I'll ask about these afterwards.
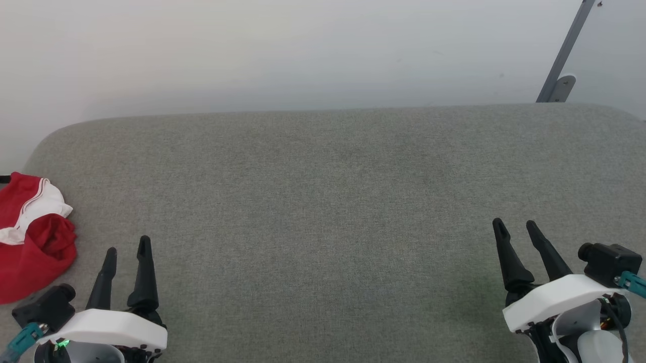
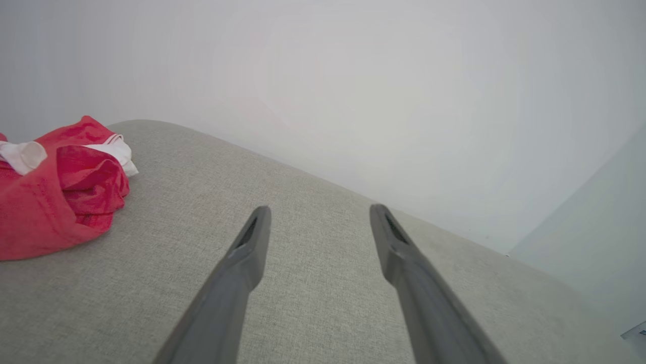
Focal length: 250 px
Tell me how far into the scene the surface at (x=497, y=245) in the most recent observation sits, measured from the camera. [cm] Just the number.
77.1
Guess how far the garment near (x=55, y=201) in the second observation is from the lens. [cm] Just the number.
15.9
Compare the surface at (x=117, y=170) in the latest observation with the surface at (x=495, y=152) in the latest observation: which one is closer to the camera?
surface at (x=117, y=170) in the latest observation
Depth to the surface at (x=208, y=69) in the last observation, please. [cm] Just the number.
52.3
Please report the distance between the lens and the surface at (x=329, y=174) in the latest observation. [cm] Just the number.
64.4
